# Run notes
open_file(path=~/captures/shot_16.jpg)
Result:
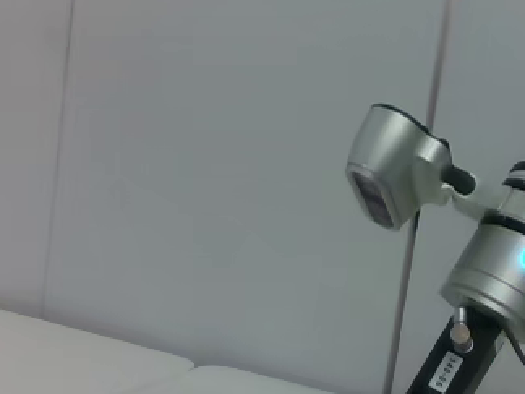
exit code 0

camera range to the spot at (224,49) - 912 millimetres
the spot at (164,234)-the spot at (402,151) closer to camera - The spot at (402,151)
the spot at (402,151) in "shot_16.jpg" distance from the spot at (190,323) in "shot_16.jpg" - 453 millimetres
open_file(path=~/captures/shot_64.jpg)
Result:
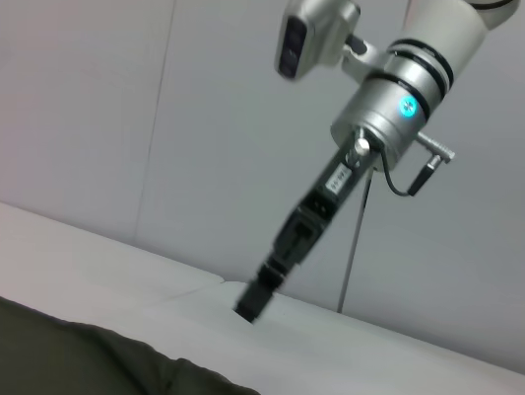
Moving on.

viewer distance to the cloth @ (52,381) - 488 millimetres
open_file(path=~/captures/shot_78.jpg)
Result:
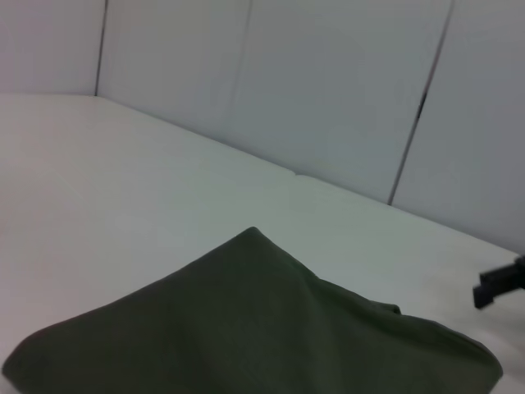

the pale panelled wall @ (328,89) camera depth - 913 millimetres
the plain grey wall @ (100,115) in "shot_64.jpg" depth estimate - 1021 millimetres
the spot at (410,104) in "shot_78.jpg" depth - 841 millimetres
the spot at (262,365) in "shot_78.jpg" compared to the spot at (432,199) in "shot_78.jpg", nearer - The spot at (262,365) in "shot_78.jpg"
